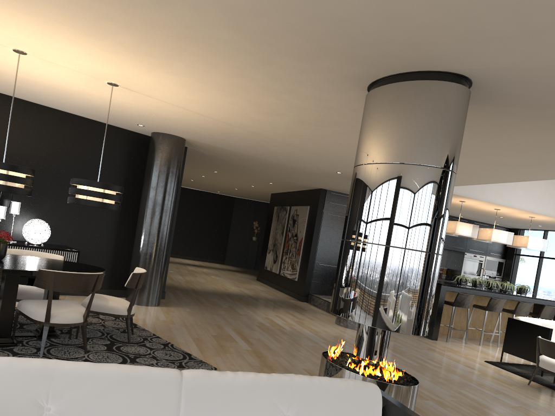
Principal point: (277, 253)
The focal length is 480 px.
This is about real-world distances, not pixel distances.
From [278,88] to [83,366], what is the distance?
125 inches

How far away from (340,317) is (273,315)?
1.22 meters

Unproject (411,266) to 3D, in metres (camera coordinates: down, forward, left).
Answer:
(0.09, 3.34, -0.94)

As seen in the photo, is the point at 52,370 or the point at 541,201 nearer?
the point at 52,370

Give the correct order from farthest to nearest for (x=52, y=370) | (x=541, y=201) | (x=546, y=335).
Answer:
(x=541, y=201)
(x=546, y=335)
(x=52, y=370)

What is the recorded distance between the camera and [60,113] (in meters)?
7.00

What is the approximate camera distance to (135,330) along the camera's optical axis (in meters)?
5.82

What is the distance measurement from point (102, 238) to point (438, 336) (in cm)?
660

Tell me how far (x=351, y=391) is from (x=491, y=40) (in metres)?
2.14

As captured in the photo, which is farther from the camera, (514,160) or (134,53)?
(514,160)

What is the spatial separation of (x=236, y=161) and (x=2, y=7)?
5.84 meters

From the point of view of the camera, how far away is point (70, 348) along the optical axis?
4675 mm

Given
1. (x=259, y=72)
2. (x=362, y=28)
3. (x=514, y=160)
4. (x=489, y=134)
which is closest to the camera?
(x=362, y=28)

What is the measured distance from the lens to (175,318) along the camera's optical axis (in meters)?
7.04

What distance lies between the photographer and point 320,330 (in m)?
7.98

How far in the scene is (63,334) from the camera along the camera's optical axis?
512 centimetres

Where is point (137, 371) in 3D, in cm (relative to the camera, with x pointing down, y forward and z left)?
(47, 193, 56)

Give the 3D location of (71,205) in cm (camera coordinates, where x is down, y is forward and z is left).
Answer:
(-74, 728, 314)

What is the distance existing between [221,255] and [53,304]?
14512mm

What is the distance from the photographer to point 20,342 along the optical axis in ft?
15.1

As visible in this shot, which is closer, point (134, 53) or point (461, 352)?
point (134, 53)

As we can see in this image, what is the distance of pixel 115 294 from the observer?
792 centimetres

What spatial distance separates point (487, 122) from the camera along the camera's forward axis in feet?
14.0
